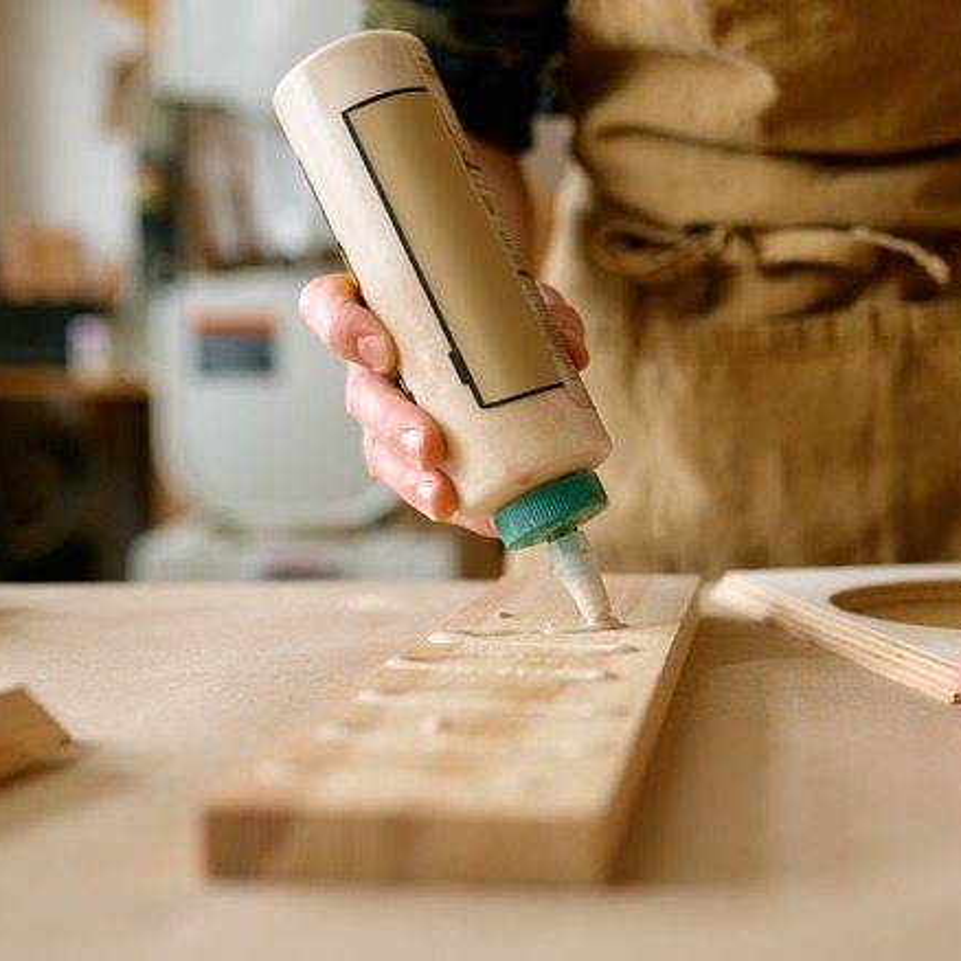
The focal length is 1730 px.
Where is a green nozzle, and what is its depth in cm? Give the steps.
Location: (551, 510)
Endpoints: (501, 534), (602, 488)
Span in the image = √((602 − 501)² + (534 − 488)²) = 111 px
True span ≈ 3.7 cm
Depth = focal length × true span / span in the image = 1730 × 3.7 / 111 = 57.7 cm
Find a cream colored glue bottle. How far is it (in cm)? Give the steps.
Location: (450, 295)
Endpoints: (332, 44), (608, 619)
Span in the image = √((608 − 332)² + (619 − 44)²) = 638 px
True span ≈ 21.7 cm
Depth = focal length × true span / span in the image = 1730 × 21.7 / 638 = 58.8 cm
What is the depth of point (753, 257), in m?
0.857
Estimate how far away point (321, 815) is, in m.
0.419
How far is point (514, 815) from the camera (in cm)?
41.8
